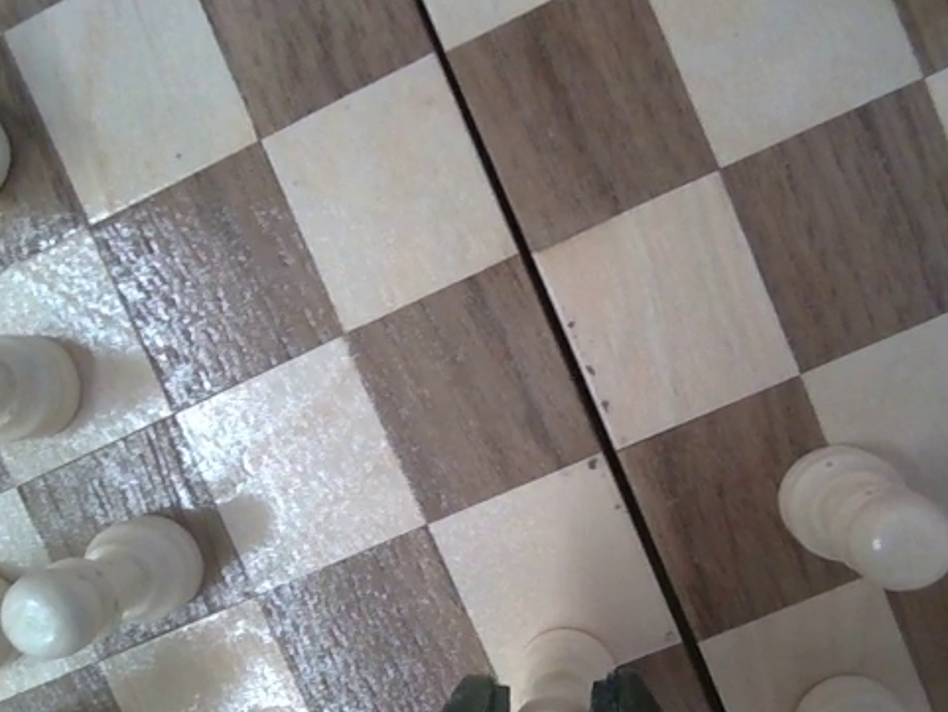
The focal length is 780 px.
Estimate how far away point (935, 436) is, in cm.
10.7
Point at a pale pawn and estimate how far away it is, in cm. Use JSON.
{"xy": [140, 569], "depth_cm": 10.8}
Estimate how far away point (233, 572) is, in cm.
11.9
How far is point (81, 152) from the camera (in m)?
0.114
